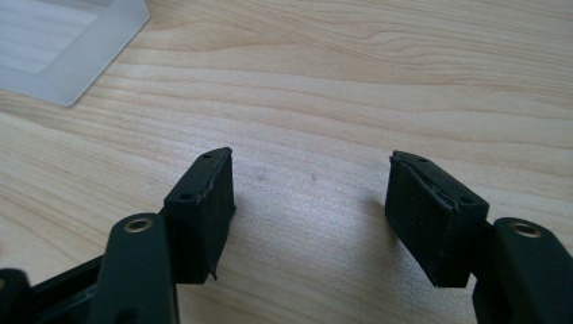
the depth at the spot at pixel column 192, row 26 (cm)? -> 15.7 cm
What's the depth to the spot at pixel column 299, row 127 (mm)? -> 126 mm
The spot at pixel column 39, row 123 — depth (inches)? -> 4.9 in
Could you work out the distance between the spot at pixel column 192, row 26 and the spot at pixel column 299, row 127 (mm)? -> 86 mm
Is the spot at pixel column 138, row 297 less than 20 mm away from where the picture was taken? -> no
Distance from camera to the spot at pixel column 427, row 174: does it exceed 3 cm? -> yes
